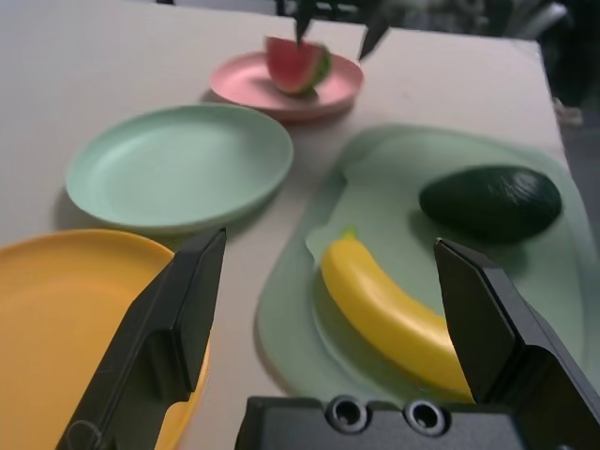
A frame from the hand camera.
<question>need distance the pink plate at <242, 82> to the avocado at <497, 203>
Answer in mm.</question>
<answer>373 mm or so.</answer>
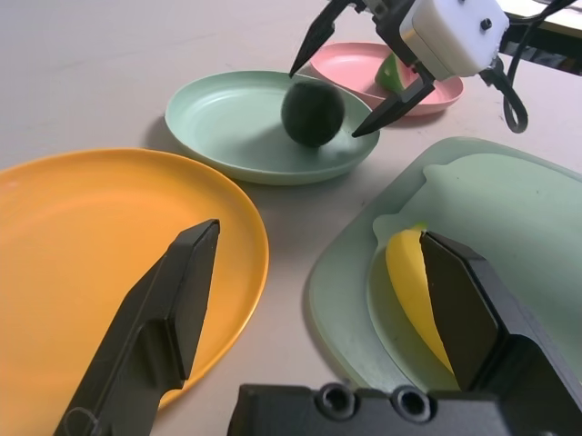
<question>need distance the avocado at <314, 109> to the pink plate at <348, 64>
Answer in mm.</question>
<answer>240 mm or so.</answer>
